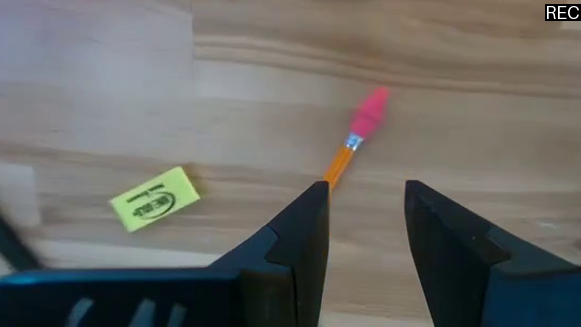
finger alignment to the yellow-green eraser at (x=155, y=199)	0.11 metres left; 0.04 metres down
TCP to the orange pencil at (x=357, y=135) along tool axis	0.06 metres
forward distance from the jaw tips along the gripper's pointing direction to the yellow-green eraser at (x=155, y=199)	0.06 metres
